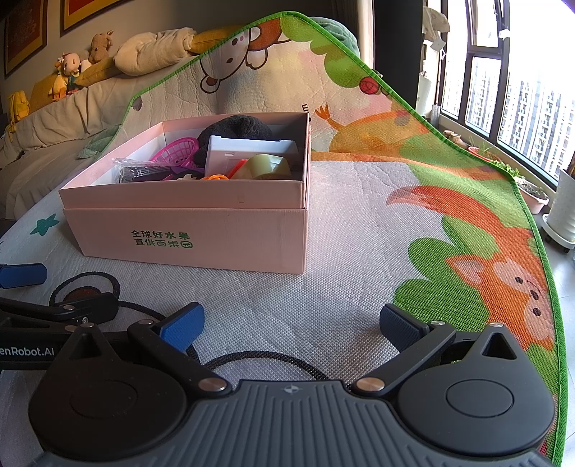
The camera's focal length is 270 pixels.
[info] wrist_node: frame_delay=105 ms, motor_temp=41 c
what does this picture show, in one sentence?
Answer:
a black gripper in front of a pink box of odds and ends on a cartoon-patterned covering, in a bright room with a sofa and a window.
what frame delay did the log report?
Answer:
105 ms
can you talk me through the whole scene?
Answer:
an open pink box full of assorted small items sits on a pale textured surface with bright cartoon designs along its edges. behind it there's a beige sofa with some plush toys, and a window on the right looks out at tall buildings. black gripper parts fill the bottom of the view.
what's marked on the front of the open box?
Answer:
a line of dark chinese characters
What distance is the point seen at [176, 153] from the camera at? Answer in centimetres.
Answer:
27.7 cm
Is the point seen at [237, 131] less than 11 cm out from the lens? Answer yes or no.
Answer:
No
